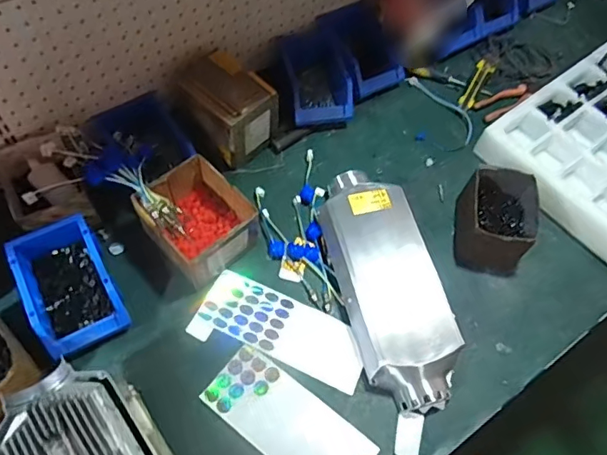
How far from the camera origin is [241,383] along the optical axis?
717mm

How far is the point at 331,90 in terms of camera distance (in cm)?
98.6

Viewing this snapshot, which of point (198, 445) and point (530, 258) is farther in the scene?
point (530, 258)

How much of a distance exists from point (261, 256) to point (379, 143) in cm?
33.4

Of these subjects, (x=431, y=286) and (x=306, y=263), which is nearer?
(x=431, y=286)

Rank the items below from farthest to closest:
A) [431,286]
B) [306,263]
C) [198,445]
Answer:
1. [306,263]
2. [431,286]
3. [198,445]

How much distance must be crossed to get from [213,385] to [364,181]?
418mm

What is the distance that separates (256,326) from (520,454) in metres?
1.16

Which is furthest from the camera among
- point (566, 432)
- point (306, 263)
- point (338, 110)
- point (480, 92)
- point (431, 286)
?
point (566, 432)

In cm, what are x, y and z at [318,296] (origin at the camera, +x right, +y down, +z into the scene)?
(2.5, 11.1, 79.4)

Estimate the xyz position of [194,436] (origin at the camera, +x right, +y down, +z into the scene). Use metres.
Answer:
(-0.150, 0.288, 0.676)

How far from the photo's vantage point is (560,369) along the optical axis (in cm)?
143.7

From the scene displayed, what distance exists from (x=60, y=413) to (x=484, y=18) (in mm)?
1062

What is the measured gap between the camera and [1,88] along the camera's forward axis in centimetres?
70.8

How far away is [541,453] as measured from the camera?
4.820 ft

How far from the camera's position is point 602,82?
3.221 feet

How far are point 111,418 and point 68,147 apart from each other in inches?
17.81

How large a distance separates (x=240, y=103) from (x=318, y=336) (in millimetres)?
391

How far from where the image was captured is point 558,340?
78.8cm

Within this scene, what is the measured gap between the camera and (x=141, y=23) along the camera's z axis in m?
0.76

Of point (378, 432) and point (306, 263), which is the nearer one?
point (378, 432)

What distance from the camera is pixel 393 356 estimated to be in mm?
689

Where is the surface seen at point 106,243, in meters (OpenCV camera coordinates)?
(-0.324, 0.027, 0.808)
